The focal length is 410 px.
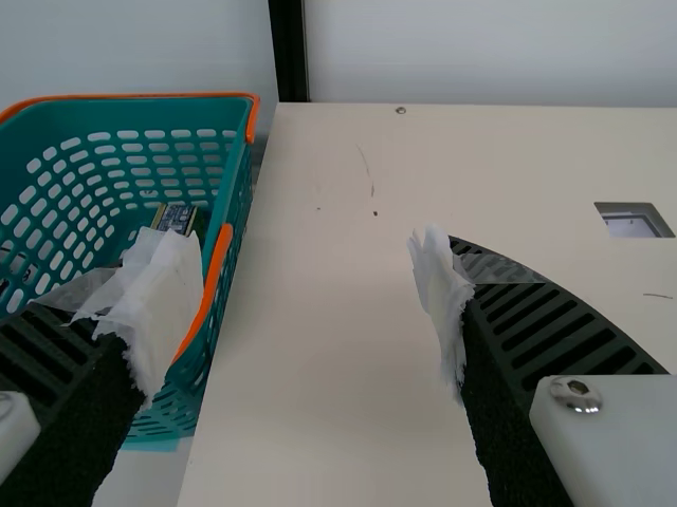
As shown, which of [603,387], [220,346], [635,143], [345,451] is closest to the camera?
[603,387]

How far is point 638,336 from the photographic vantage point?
336 mm

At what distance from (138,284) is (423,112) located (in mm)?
517

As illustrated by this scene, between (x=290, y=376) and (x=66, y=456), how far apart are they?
0.25 m

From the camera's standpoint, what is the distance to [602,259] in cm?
38.7

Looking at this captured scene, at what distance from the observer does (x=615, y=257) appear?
389 millimetres

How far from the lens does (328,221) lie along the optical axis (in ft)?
1.38

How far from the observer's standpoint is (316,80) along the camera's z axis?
0.60 meters

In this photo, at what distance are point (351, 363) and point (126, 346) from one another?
0.25m

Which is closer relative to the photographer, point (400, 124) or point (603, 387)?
point (603, 387)

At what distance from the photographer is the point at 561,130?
52.4cm

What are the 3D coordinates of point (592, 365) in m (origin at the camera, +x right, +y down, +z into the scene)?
(0.048, 0.022, 0.076)

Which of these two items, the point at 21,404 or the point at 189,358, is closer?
the point at 21,404

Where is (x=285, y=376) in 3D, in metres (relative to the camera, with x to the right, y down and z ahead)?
(-0.041, 0.100, 0.316)

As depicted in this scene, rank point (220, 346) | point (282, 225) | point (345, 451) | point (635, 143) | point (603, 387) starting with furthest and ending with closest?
point (635, 143), point (282, 225), point (220, 346), point (345, 451), point (603, 387)

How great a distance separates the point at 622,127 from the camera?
527 millimetres

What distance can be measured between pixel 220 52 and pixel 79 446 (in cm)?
60.1

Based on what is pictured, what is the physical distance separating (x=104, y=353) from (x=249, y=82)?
593mm

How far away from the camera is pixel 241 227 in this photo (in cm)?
40.0

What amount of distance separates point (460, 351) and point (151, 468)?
1.262 ft

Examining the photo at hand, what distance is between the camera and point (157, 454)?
38.5 cm

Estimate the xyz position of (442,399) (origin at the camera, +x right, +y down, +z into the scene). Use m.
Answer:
(0.077, 0.113, 0.303)

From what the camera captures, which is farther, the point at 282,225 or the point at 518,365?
the point at 282,225
